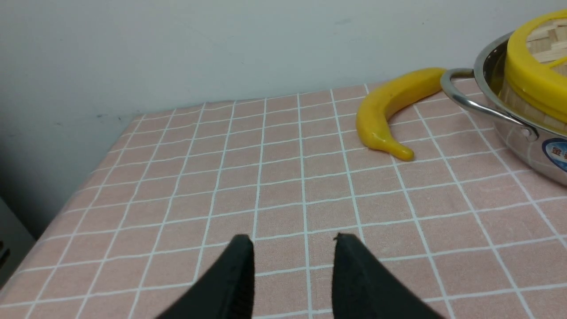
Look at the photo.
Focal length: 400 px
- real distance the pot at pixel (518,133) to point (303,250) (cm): 19.7
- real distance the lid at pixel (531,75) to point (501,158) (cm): 8.9
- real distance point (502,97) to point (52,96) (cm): 59.0
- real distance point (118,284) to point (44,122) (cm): 41.2
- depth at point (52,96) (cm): 59.4
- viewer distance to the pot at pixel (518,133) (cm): 32.2
